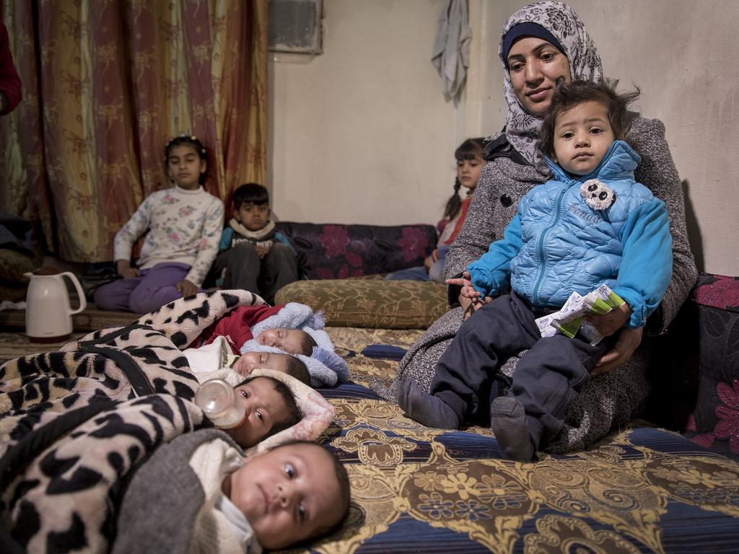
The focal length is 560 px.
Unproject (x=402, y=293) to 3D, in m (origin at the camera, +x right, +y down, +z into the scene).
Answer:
(0.16, 0.08, 2.71)

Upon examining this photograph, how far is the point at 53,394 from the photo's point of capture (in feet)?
4.23

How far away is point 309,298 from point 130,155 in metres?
1.85

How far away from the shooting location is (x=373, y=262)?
372cm

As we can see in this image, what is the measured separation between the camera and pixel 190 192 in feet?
11.7

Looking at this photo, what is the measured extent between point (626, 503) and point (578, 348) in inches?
16.2

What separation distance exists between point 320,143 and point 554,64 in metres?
2.51

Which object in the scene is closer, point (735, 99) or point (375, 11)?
point (735, 99)

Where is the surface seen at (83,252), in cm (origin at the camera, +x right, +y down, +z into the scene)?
(-186, -16, 363)

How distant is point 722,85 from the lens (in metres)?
1.70

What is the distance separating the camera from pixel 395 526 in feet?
3.36

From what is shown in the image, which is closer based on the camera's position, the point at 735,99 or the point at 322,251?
the point at 735,99

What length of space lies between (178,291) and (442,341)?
6.46 ft

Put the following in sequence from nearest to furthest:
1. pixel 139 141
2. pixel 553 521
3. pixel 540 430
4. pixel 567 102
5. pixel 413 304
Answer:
pixel 553 521
pixel 540 430
pixel 567 102
pixel 413 304
pixel 139 141

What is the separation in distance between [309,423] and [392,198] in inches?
121

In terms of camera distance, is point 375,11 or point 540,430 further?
point 375,11

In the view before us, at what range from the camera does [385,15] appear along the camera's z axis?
4.03 metres

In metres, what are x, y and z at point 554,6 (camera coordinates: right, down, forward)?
(0.62, -0.90, 1.86)

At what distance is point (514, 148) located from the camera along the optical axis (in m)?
1.94

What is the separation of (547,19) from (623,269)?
0.91m

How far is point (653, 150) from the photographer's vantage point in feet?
5.37

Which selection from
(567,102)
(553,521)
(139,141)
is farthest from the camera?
(139,141)

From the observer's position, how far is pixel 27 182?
3.59m
